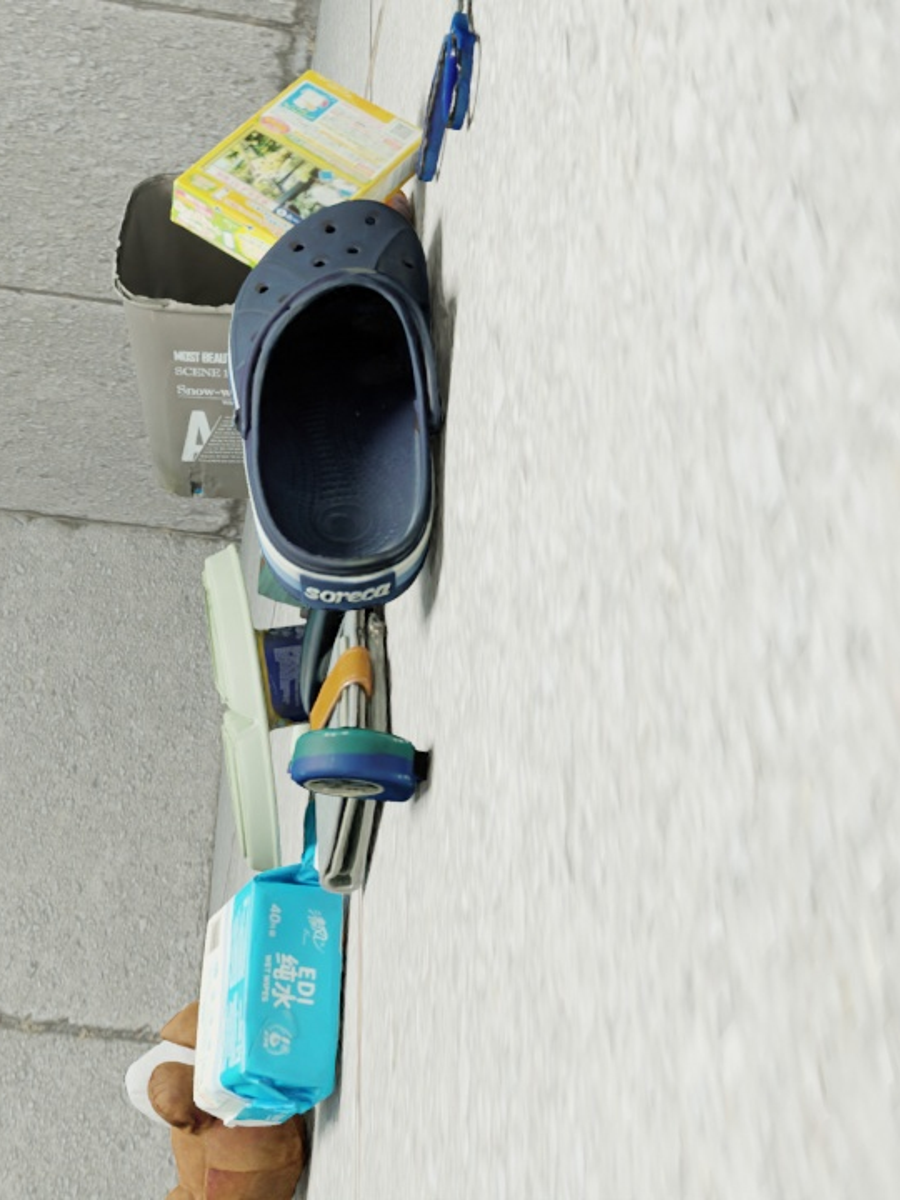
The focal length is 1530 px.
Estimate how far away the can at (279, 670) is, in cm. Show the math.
Endpoints: (279, 627), (292, 724)
Real size ≈ 6.9 cm
Size in pixels = √((292 - 279)² + (724 - 627)²) = 98 px
Distance = focal length × real size / size in pixels = 1530 × 6.9 / 98 = 107.7 cm
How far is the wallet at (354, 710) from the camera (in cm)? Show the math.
Endpoints: (360, 611), (346, 896)
Real size ≈ 15.3 cm
Size in pixels = √((360 - 346)² + (896 - 611)²) = 285 px
Distance = focal length × real size / size in pixels = 1530 × 15.3 / 285 = 82.1 cm
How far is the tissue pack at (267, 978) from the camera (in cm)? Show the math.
Endpoints: (282, 866), (260, 1126)
Real size ≈ 14.6 cm
Size in pixels = √((282 - 260)² + (1126 - 866)²) = 261 px
Distance = focal length × real size / size in pixels = 1530 × 14.6 / 261 = 85.6 cm
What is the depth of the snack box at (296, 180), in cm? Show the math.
Endpoints: (209, 244), (378, 106)
Real size ≈ 12.6 cm
Size in pixels = √((378 - 209)² + (244 - 106)²) = 218 px
Distance = focal length × real size / size in pixels = 1530 × 12.6 / 218 = 88.4 cm
